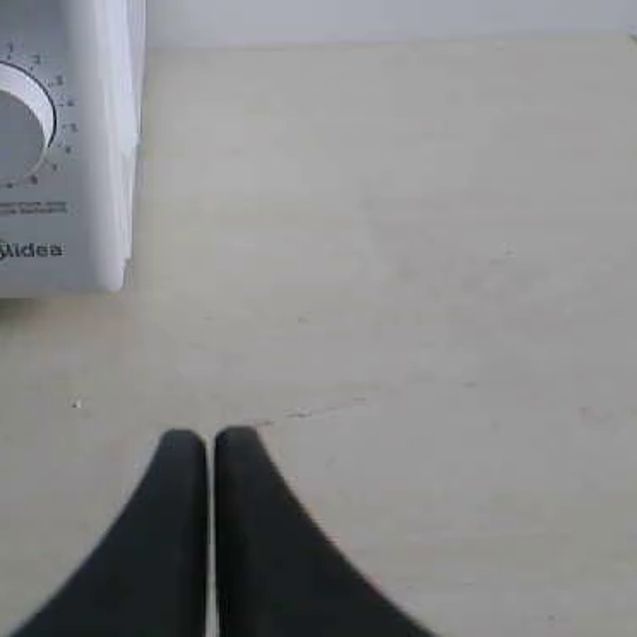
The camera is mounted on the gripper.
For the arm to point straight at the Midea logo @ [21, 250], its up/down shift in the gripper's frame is 5.4 centimeters down.
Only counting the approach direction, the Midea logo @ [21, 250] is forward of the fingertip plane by 25.0 centimeters.
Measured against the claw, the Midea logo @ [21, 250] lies left.
